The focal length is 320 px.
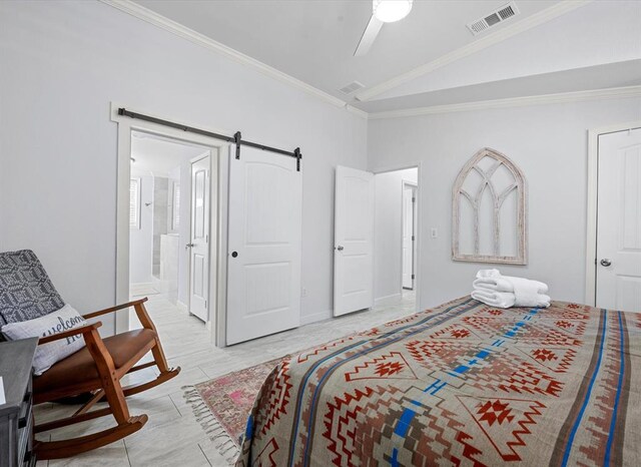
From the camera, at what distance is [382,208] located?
16.6ft

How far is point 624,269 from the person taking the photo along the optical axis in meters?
2.84

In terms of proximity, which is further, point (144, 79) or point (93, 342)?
point (144, 79)

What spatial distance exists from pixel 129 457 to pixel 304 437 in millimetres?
1209

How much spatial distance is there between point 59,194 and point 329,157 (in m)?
2.79

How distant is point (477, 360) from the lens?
108 cm

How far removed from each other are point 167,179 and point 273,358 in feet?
17.8

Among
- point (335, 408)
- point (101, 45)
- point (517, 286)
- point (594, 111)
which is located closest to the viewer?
point (335, 408)

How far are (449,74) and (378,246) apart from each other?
2532mm

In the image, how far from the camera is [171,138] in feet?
9.06

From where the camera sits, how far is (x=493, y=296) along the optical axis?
1.95 m

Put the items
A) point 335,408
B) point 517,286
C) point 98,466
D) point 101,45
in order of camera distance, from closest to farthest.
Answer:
point 335,408 < point 98,466 < point 517,286 < point 101,45

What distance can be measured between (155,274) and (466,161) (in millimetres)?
6108

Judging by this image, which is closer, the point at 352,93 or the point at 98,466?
the point at 98,466

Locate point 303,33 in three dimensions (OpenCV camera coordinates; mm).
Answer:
(-147, -1777, 2832)

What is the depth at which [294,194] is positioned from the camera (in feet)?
12.0

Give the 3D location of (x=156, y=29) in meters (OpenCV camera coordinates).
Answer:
(-1.35, -1.68, 2.62)

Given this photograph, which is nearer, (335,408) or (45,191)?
(335,408)

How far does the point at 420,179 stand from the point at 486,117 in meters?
0.98

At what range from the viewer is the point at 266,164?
3387 millimetres

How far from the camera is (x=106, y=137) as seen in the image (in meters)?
2.38

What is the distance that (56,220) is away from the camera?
2197 millimetres

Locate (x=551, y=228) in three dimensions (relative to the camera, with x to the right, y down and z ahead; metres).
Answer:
(2.34, -0.05, 3.23)
